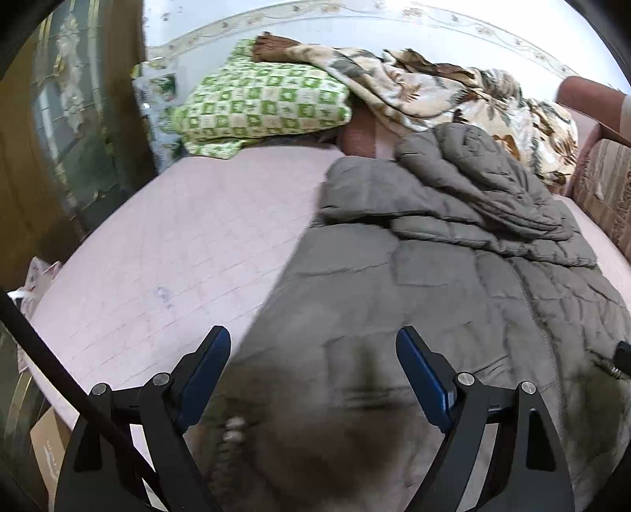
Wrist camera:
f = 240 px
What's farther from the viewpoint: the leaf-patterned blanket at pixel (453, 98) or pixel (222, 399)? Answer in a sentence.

The leaf-patterned blanket at pixel (453, 98) is the more distant one.

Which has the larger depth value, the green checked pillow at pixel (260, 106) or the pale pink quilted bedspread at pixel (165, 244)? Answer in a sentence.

The green checked pillow sits farther back.

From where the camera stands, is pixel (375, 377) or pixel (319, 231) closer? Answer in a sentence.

It's pixel (375, 377).

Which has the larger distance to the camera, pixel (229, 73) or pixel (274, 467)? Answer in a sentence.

The farther one is pixel (229, 73).

